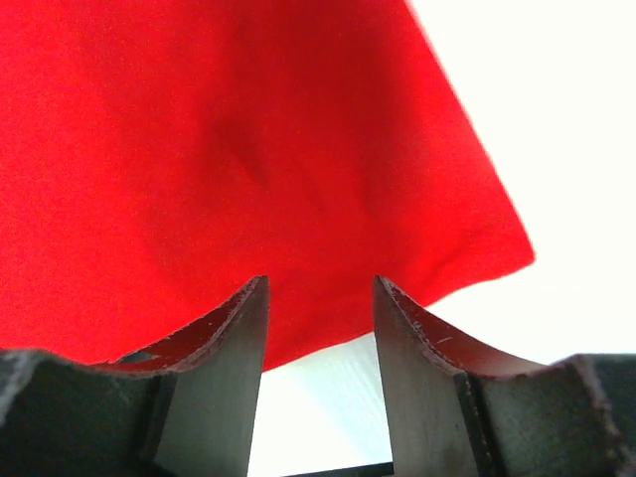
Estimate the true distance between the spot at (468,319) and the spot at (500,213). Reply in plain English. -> Measured point to point, the spot at (468,319) and the spot at (500,213) are 2.1 inches apart.
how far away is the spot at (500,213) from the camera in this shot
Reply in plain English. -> By my estimate, the spot at (500,213) is 6.6 inches from the camera.
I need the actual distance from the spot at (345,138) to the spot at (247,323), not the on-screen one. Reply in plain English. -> As the crow flies, the spot at (345,138) to the spot at (247,323) is 3.7 inches.
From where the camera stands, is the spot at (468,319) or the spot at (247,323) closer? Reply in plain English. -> The nearer to the camera, of the spot at (468,319) and the spot at (247,323), is the spot at (247,323).
